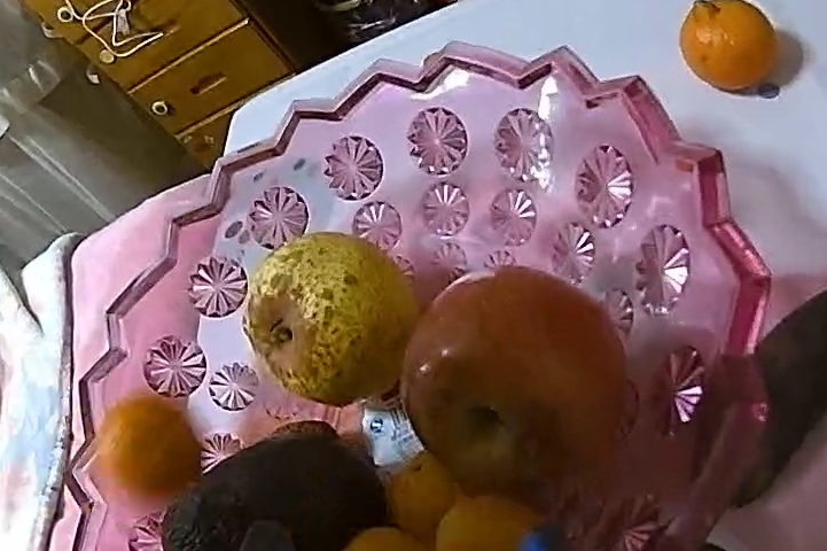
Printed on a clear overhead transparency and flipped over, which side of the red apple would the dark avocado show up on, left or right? Right
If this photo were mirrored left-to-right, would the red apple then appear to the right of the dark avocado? No
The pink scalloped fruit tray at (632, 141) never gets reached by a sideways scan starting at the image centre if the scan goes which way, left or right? Left
